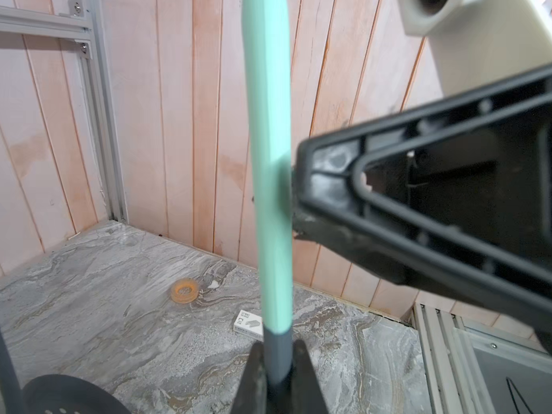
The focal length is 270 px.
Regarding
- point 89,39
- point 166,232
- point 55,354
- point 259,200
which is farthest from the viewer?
point 166,232

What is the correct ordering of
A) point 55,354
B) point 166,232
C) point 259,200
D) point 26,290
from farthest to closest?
point 166,232 → point 26,290 → point 55,354 → point 259,200

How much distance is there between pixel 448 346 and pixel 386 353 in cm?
12.6

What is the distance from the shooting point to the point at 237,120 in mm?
515

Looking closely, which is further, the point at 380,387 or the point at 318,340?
the point at 318,340

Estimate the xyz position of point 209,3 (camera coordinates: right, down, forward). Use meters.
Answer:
(-0.112, -0.323, 0.449)

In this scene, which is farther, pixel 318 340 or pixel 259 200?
pixel 318 340

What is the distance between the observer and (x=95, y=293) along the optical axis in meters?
0.47

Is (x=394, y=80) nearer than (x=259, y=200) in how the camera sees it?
No

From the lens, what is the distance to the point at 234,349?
0.42 meters

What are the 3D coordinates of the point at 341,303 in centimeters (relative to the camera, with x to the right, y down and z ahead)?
(12.9, 17.8, 52.5)

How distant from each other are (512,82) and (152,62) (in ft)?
1.94

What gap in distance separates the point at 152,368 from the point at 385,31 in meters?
0.57

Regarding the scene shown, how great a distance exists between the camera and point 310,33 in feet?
1.39

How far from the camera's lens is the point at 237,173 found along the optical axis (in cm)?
56.0

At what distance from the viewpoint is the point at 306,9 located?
412 mm

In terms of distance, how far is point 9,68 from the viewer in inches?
16.93

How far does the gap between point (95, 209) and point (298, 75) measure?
53.5 centimetres

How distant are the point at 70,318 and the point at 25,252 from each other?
0.643 feet

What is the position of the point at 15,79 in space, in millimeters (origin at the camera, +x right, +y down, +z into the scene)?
(-419, -194, 438)

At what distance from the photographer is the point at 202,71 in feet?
1.63

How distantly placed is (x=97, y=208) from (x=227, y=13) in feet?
1.62

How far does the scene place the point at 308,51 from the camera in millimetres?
433
